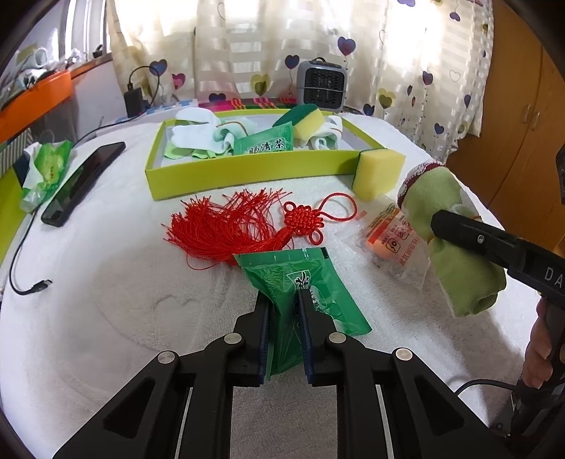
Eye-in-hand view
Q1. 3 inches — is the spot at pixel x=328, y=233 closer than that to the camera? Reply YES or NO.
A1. NO

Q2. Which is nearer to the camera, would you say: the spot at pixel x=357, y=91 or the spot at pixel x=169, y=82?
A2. The spot at pixel x=169, y=82

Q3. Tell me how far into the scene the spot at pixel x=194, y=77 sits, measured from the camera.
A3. 15.7 inches

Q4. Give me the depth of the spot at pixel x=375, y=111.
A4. 23.9 inches

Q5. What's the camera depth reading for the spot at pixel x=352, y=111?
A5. 21.4 inches

